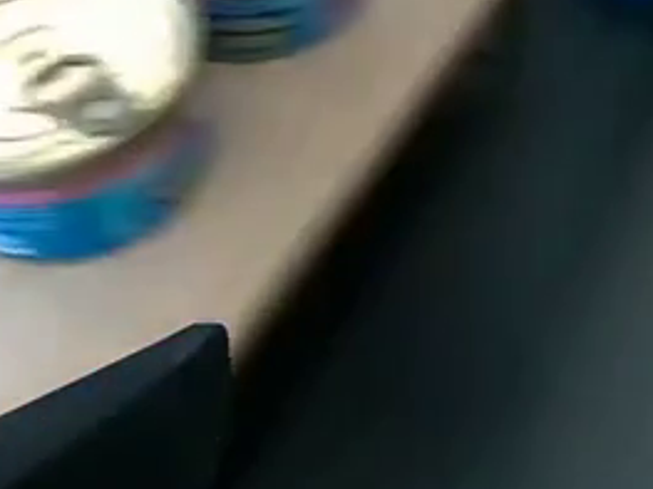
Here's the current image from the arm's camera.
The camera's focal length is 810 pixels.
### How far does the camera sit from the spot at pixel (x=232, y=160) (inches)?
Around 9.9 in

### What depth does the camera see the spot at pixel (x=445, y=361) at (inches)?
Around 9.9 in

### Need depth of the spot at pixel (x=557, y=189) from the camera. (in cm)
Around 28.2 cm

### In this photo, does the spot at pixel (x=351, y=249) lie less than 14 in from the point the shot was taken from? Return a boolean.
True

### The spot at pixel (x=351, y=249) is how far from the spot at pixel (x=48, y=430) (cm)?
Around 20.3 cm

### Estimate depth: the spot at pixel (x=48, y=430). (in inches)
Around 3.1 in

